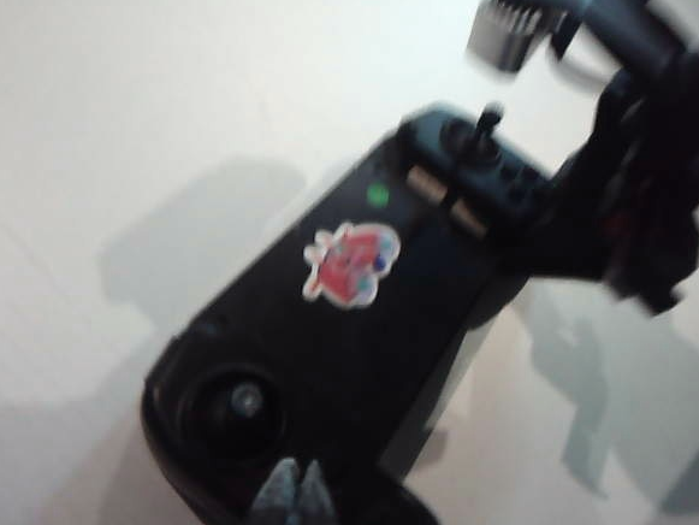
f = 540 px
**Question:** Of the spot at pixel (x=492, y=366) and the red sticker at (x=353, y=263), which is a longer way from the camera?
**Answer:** Looks like the spot at pixel (x=492, y=366).

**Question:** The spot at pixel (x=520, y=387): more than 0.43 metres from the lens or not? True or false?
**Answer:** false

